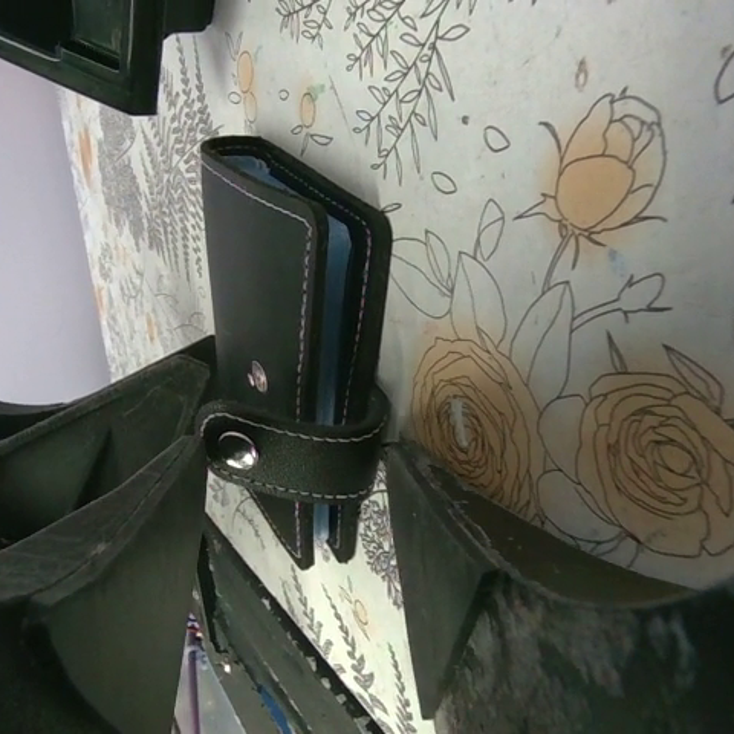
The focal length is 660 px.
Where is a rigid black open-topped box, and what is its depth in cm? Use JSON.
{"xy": [86, 42], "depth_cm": 18.5}
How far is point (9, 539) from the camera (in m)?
0.209
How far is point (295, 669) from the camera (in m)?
0.269
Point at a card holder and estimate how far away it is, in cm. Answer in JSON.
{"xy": [297, 236], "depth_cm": 14.0}
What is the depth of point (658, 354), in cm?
8.5
